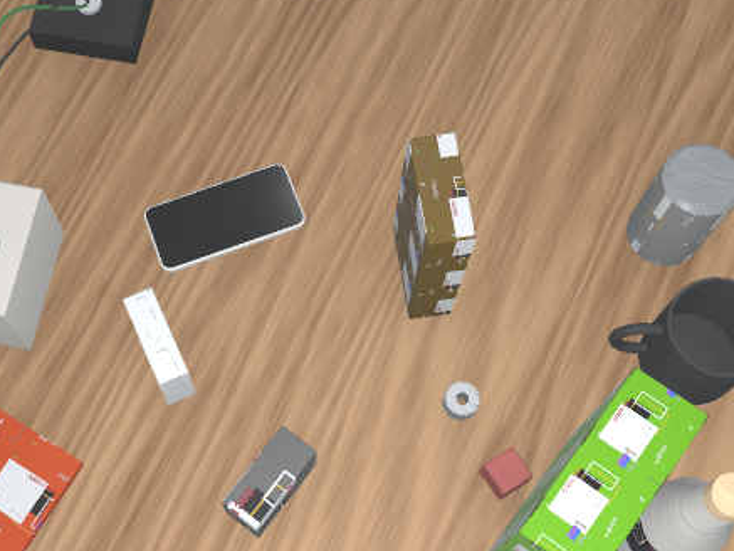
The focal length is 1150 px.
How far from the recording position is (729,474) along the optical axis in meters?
0.801

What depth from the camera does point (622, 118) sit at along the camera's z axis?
1157 mm

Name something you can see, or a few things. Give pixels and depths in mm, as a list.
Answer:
- box [593, 493]: 816 mm
- phone [224, 217]: 1093 mm
- bottle [686, 524]: 848 mm

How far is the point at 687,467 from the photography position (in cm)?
103.7

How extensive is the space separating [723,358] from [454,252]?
297 millimetres

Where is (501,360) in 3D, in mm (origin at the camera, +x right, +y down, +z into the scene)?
(120, 77, 1064)

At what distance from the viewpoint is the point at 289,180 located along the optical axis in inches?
43.70

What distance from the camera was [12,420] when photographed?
1.010 metres

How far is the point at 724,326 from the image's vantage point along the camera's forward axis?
42.22 inches

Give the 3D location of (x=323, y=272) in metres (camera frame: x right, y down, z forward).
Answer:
(-0.041, -0.002, 1.086)

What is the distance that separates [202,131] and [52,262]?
0.649 feet

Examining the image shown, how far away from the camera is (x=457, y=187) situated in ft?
3.029

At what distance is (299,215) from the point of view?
1097 millimetres

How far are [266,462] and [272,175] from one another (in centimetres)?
29.3
